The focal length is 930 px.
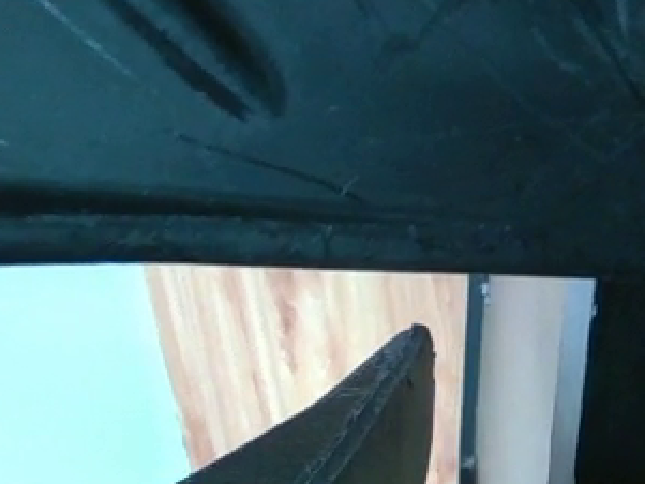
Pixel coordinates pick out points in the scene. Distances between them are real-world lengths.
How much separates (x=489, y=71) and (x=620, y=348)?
0.100 feet

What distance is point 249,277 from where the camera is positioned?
0.577 m

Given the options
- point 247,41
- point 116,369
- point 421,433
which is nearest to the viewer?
point 247,41

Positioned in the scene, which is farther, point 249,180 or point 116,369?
point 116,369

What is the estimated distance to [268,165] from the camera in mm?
63

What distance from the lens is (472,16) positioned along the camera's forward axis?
60 millimetres

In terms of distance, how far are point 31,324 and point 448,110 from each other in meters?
0.595

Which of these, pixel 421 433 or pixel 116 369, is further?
pixel 116 369

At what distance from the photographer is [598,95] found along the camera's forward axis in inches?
2.49

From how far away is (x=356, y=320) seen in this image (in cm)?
52.0

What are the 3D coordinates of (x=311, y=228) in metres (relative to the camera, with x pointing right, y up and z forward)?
(0.000, 0.001, 0.066)

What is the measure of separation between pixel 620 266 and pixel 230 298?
53.1 centimetres

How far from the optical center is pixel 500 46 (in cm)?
6.1

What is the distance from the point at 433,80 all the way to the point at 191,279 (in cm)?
56.4

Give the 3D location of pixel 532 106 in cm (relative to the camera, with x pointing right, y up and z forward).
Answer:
(1.4, 0.9, 6.3)

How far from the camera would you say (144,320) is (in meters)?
0.674

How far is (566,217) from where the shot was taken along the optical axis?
0.223ft

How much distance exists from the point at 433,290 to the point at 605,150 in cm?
40.8

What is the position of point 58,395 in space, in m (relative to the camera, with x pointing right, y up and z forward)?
(-0.158, -0.096, 0.640)

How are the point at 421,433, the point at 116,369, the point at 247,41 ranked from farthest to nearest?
the point at 116,369 > the point at 421,433 > the point at 247,41

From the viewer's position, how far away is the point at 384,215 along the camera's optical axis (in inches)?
2.60

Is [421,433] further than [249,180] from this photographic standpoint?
Yes

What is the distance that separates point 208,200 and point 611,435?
0.141 ft
